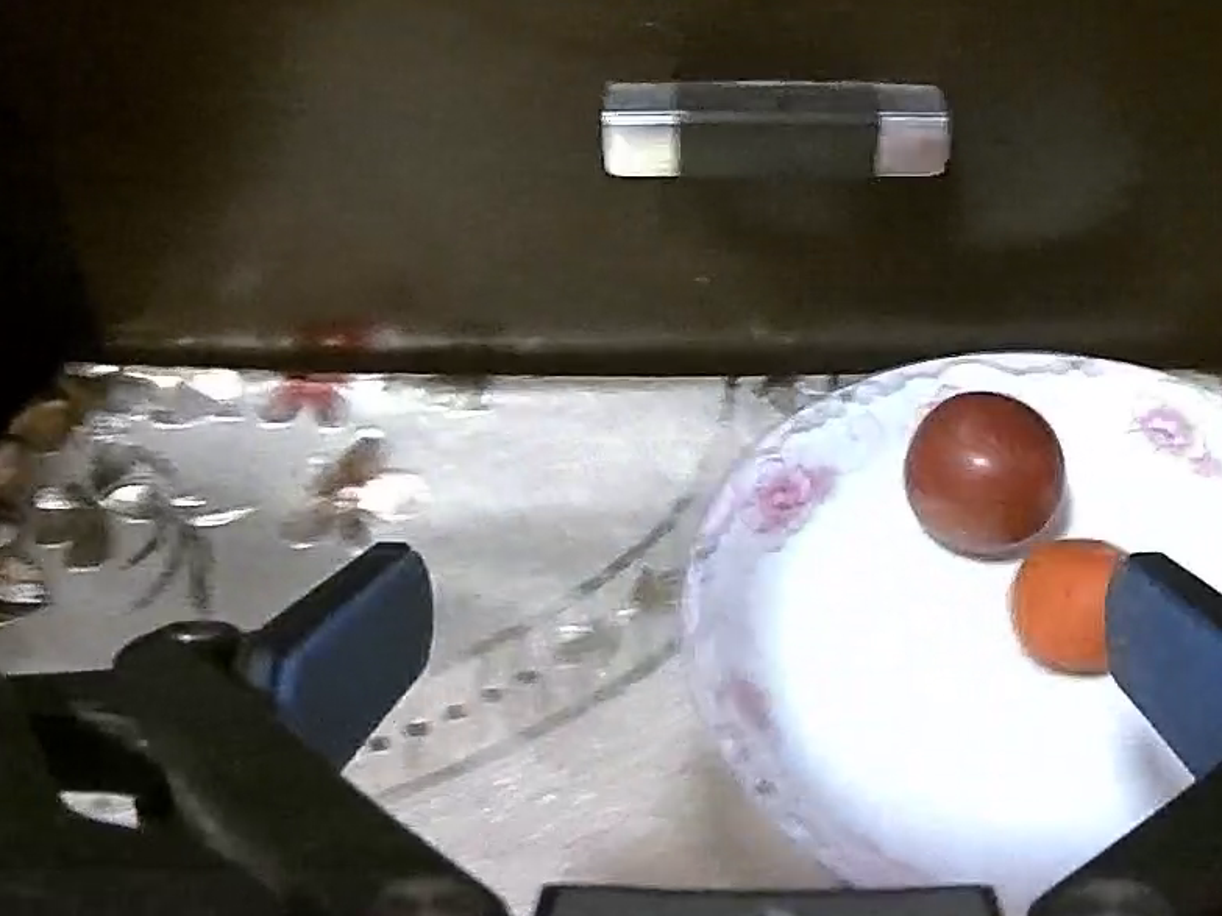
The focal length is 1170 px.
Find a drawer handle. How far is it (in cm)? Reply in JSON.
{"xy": [742, 130], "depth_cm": 30.2}
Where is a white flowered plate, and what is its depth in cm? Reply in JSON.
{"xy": [863, 679], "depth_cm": 26.9}
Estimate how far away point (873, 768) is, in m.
0.248
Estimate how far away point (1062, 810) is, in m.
0.240
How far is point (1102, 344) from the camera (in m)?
0.370
